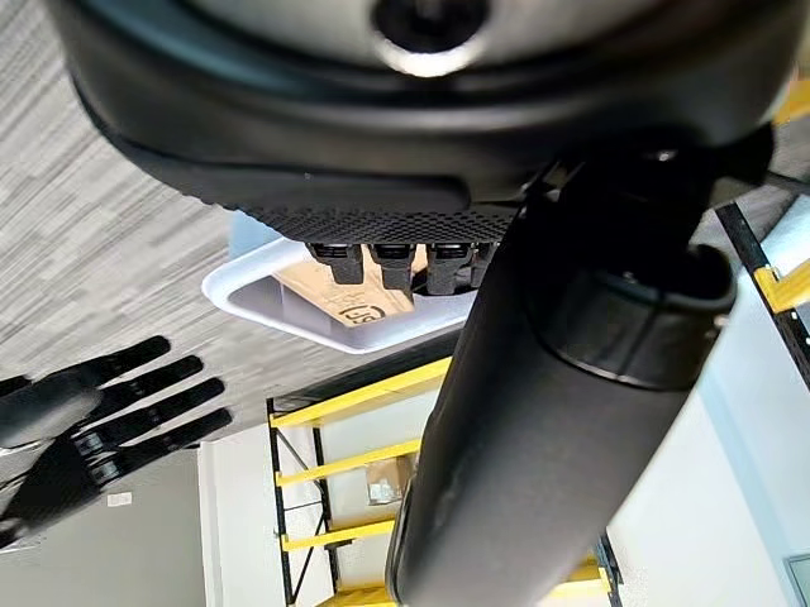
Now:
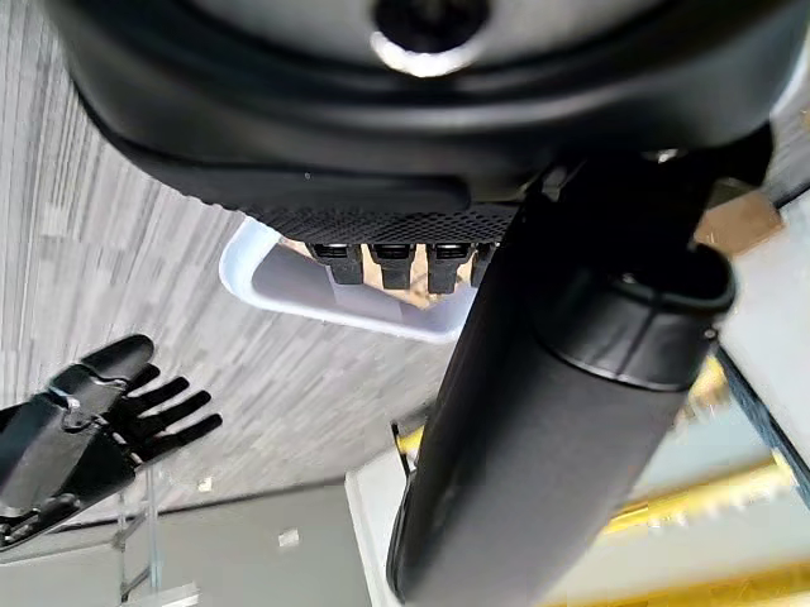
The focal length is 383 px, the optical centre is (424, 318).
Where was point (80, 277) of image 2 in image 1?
out of view
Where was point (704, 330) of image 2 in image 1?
on the gripper
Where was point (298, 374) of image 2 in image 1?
[186, 340]
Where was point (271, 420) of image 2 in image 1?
hidden
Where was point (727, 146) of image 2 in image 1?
on the gripper
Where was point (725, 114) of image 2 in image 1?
on the gripper
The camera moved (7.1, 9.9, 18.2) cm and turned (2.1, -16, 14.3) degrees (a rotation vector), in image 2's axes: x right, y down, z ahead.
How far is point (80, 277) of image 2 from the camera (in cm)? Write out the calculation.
Same point in image 1: out of view, so can't triangulate
Depth: about 85.7 cm
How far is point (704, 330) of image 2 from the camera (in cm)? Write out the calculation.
Same point in image 1: it moves with the camera, so can't triangulate
Depth: about 4.3 cm
